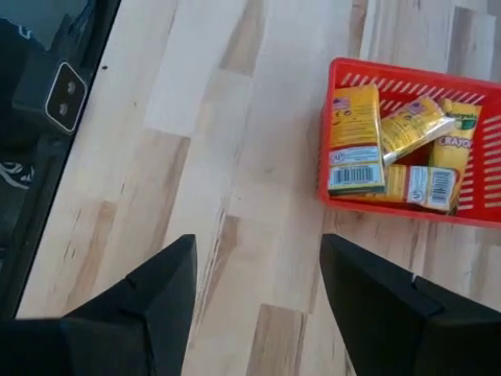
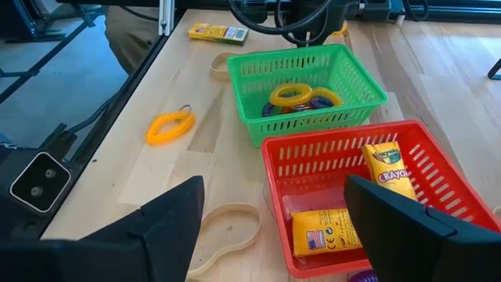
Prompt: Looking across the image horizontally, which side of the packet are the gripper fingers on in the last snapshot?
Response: Left.

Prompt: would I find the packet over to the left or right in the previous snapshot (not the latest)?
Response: Right.

